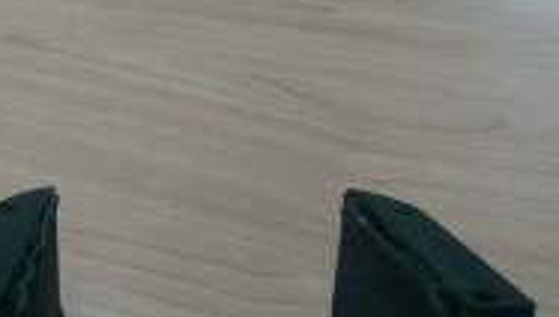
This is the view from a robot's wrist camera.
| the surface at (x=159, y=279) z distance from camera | 20.2 cm |
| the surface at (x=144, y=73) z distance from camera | 27.3 cm |
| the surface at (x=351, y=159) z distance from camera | 24.8 cm |
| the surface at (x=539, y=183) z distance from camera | 24.8 cm |
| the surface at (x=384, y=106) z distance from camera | 27.1 cm |
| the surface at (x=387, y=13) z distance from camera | 31.7 cm |
